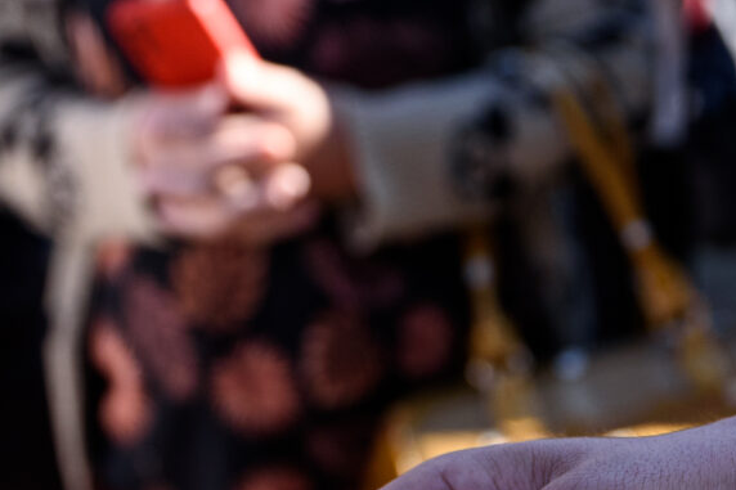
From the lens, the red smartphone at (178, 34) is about 4.7 feet away.
